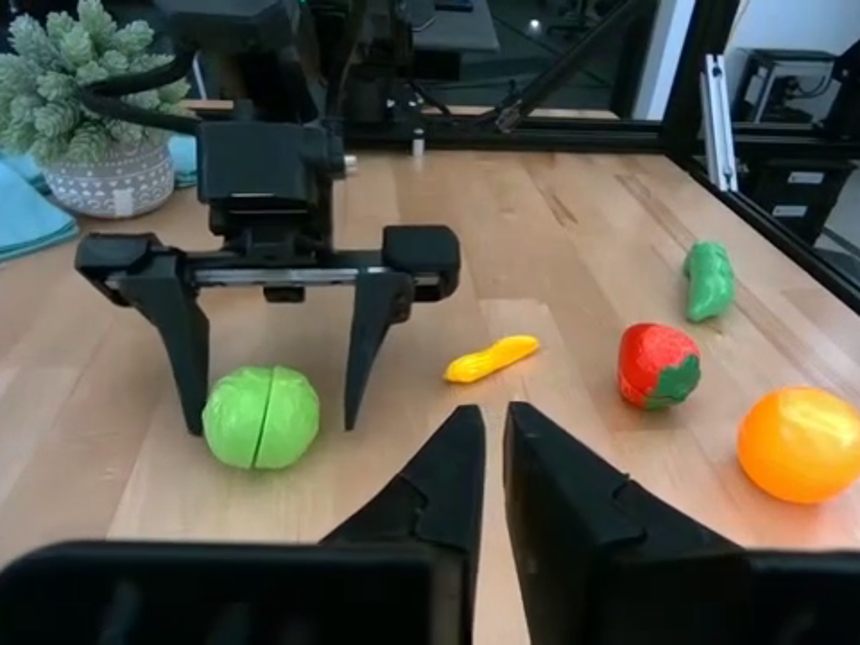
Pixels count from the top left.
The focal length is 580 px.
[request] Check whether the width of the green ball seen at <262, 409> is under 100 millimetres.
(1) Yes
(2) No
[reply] 1
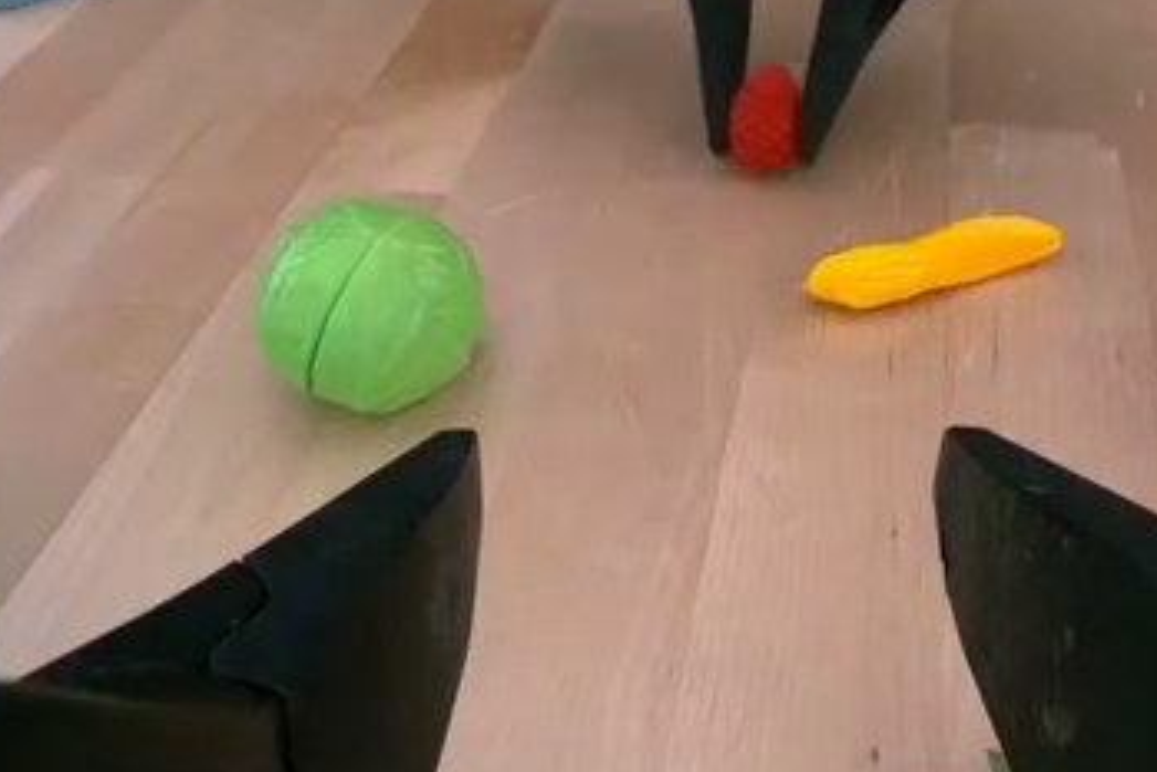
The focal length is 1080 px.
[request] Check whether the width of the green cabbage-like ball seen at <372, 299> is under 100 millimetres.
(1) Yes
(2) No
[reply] 1
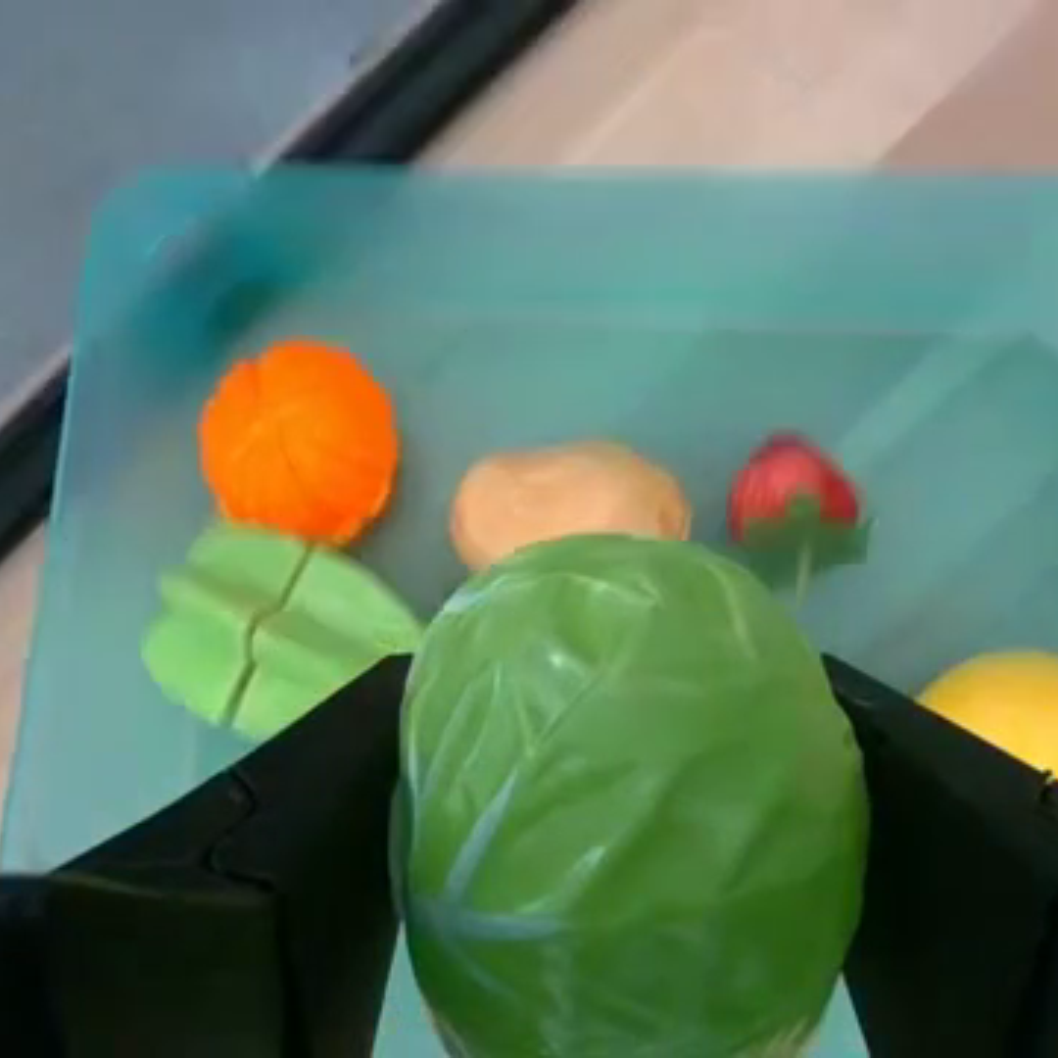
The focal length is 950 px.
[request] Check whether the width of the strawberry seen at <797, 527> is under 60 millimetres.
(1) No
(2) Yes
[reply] 2
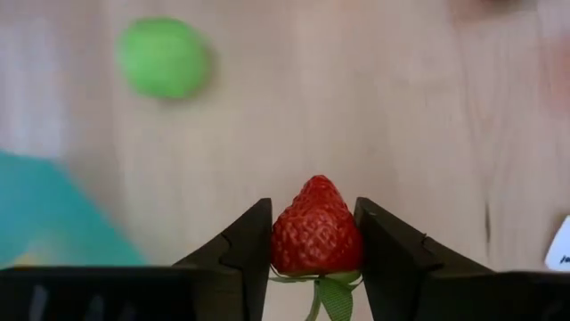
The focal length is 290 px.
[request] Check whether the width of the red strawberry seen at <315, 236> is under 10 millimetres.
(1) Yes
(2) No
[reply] 2
